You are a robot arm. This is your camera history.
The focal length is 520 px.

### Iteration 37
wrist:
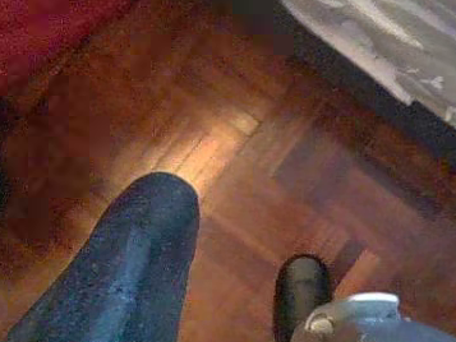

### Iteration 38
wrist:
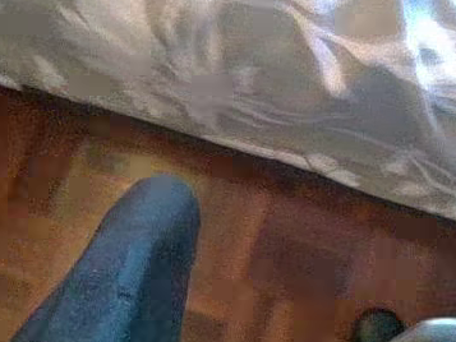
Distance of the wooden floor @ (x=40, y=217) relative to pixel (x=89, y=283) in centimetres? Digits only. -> 68.3
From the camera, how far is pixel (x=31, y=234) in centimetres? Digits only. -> 70.8
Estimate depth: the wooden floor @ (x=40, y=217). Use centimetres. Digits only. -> 70.9
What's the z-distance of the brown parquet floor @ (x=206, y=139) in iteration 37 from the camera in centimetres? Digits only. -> 65.4
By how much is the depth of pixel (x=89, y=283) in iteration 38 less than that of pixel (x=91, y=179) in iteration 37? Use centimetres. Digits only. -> 60.0
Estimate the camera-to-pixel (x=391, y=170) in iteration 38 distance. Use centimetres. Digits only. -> 37.5
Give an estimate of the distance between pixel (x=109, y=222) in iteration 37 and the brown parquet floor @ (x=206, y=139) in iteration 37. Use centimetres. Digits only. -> 57.6
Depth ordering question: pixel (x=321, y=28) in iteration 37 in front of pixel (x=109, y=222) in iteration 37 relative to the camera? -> No
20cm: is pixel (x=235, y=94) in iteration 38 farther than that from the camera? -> Yes
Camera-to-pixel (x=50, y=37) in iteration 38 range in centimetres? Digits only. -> 36.9
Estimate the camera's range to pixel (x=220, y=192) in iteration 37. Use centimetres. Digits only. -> 64.9
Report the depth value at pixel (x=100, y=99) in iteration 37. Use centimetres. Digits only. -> 67.3
